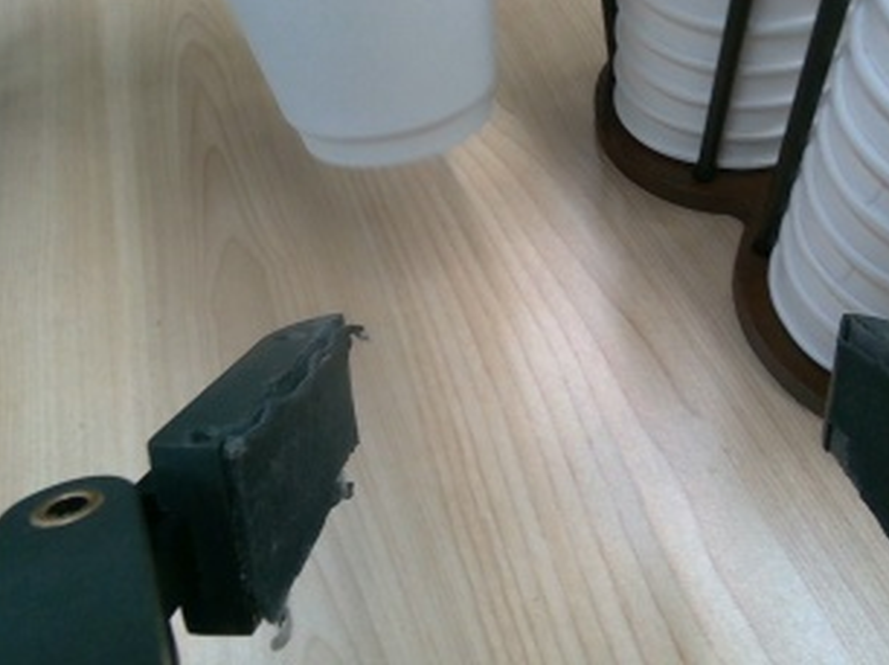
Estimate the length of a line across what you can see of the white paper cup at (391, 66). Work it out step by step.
Real size ≈ 6.3 cm
Edges: (262, 66), (492, 66)
Size in pixels = 492 - 262 = 230 px
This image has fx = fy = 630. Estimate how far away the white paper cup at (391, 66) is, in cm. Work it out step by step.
Distance from the camera = focal length · real size / size in pixels = 630 · 6.3 / 230 = 17.3 cm
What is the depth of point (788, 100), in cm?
19.9
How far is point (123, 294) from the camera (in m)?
0.24
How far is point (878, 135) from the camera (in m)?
0.13
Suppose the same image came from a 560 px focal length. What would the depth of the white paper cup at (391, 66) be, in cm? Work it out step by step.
Distance from the camera = focal length · real size / size in pixels = 560 · 6.3 / 230 = 15.3 cm
